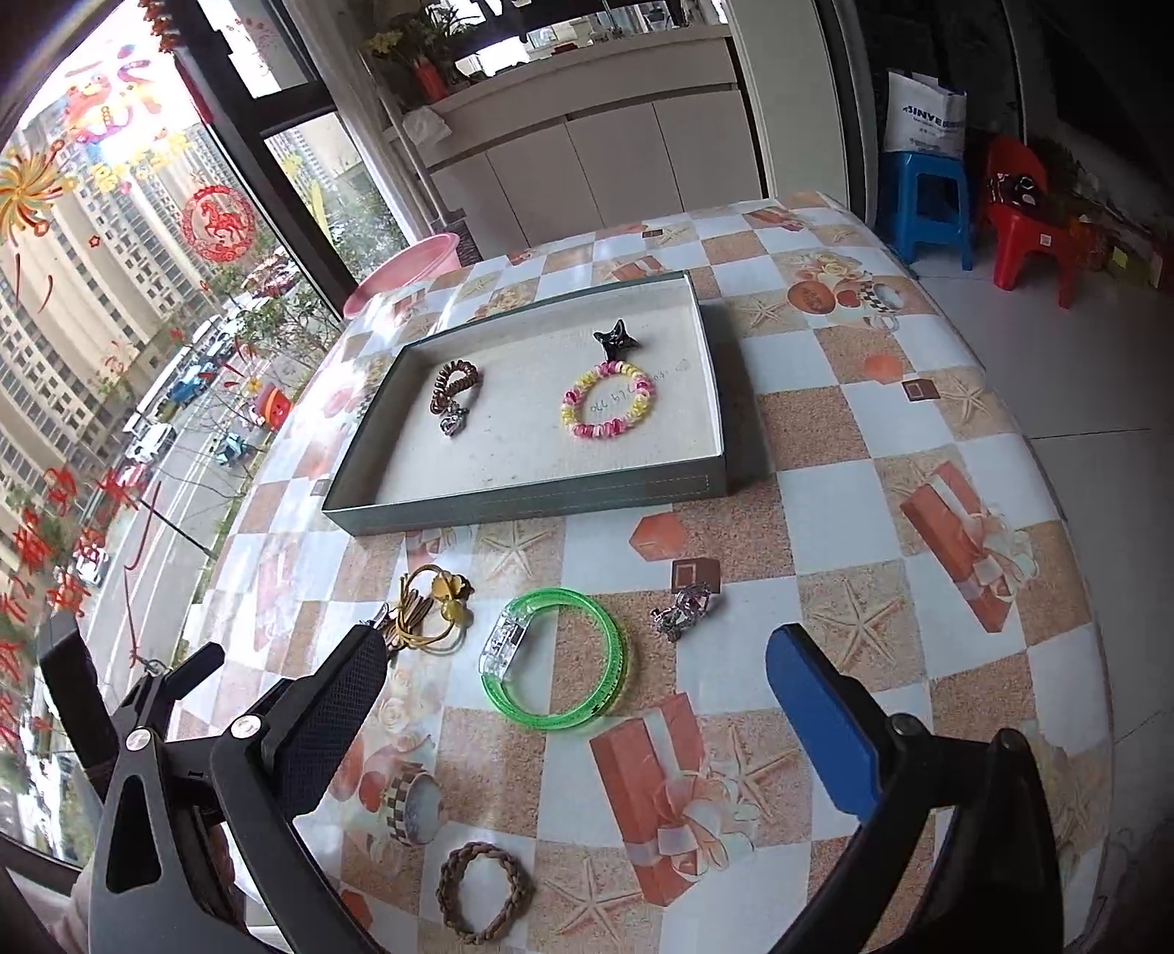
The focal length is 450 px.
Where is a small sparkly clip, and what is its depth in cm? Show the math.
Location: (690, 604)
Edges: (657, 631), (712, 591)
Apparent size = sqrt((712 - 657)^2 + (631 - 591)^2) = 68 px
True size: about 3.3 cm
Depth = focal length * true size / apparent size = 450 * 3.3 / 68 = 21.8 cm
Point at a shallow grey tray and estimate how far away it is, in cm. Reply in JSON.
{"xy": [515, 465], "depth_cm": 31.3}
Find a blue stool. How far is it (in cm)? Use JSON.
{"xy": [910, 223], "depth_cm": 99.6}
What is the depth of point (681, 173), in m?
1.178
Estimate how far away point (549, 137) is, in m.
1.108
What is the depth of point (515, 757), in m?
0.202
